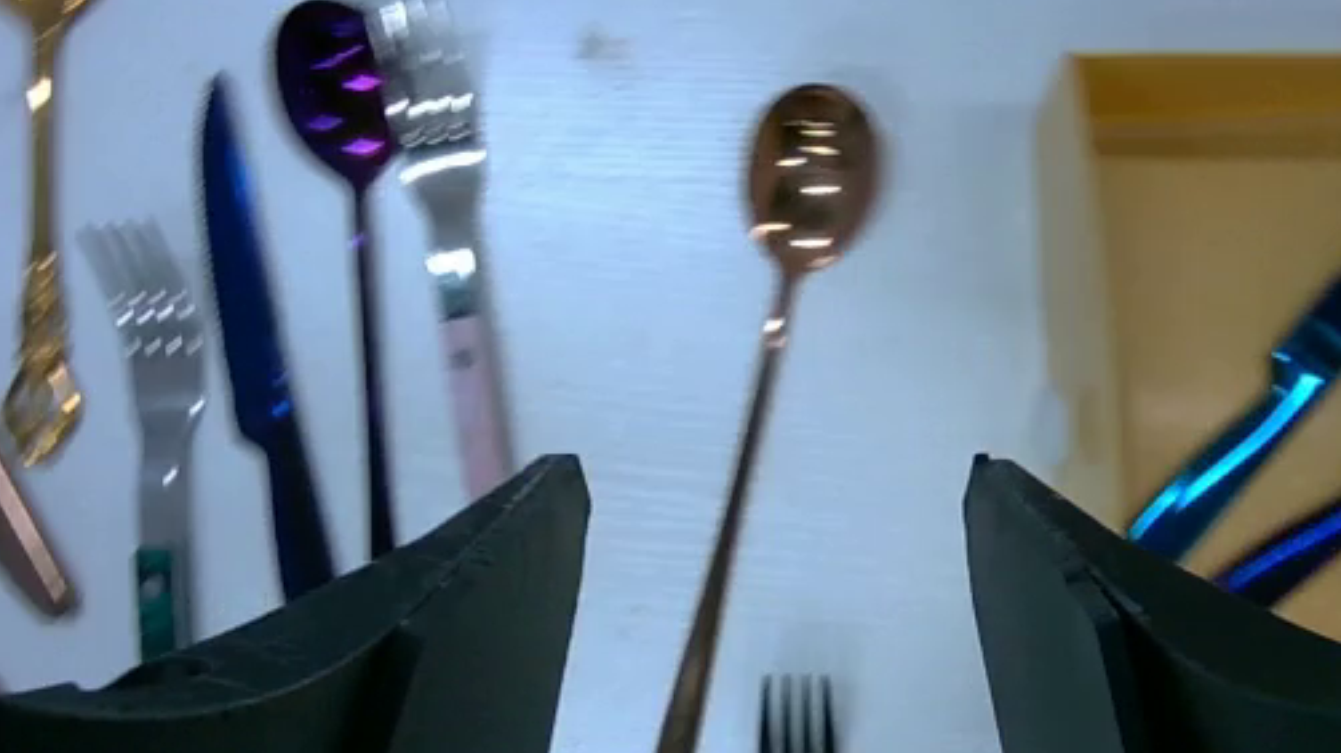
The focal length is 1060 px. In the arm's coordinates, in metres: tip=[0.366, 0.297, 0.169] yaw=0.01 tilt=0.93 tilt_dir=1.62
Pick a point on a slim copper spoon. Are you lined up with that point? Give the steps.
Slim copper spoon: pixel (781, 311)
Spot straight below the gripper: (809, 441)
Offset right in the picture ≈ -0.008 m
Offset up in the picture ≈ 0.040 m
Picture right, in the arm's axes = (cos(yaw), sin(yaw)) = (cos(0.01), sin(0.01)) = (1.000, 0.010)
Picture up, in the arm's axes = (-sin(yaw), cos(yaw)) = (-0.010, 1.000)
Move = offset right · picture right + offset up · picture up = -0.008 · (1.000, 0.010) + 0.040 · (-0.010, 1.000) = (-0.008, 0.040) m
Target = tip + move = (0.366, 0.297) + (-0.008, 0.040) = (0.358, 0.337) m
Distance to move = √((-0.008)² + 0.040²) = 0.041 m
Lined up (within 0.02 m)? 0.041 ≥ 0.02, so no
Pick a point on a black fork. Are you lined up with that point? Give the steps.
Black fork: pixel (794, 751)
Spot straight below the gripper: (809, 441)
Offset right in the picture ≈ -0.005 m
Offset up in the picture ≈ -0.090 m
Picture right, in the arm's axes = (cos(yaw), sin(yaw)) = (cos(0.01), sin(0.01)) = (1.000, 0.010)
Picture up, in the arm's axes = (-sin(yaw), cos(yaw)) = (-0.010, 1.000)
Move = offset right · picture right + offset up · picture up = -0.005 · (1.000, 0.010) + (-0.090) · (-0.010, 1.000) = (-0.004, -0.090) m
Target = tip + move = (0.366, 0.297) + (-0.004, -0.090) = (0.362, 0.207) m
Distance to move = √((-0.004)² + (-0.090)²) = 0.090 m
Lined up (within 0.02 m)? 0.090 ≥ 0.02, so no
